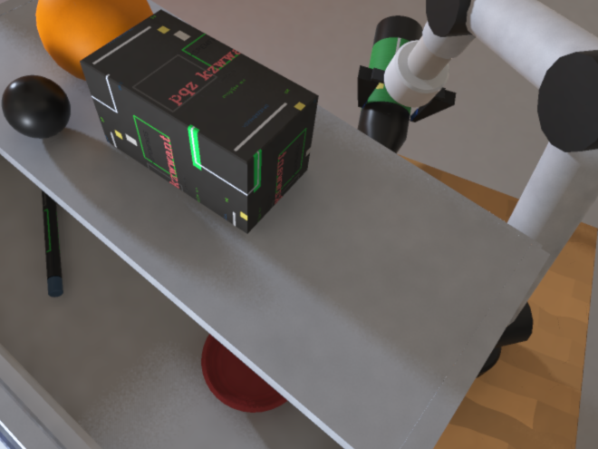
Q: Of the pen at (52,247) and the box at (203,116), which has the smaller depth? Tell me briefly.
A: The box is nearer.
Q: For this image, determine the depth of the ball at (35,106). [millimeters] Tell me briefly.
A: About 307 millimeters.
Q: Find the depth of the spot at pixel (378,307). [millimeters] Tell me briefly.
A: It's 288 millimeters away.
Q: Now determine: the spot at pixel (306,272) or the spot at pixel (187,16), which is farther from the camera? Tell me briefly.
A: My answer is the spot at pixel (187,16).
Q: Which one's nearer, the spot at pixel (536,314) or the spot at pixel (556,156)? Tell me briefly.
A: Pretty sure it's the spot at pixel (556,156).
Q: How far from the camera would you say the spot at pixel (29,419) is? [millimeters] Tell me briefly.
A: 254 millimeters.
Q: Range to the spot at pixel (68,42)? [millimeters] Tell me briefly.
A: Looks like 319 millimeters.
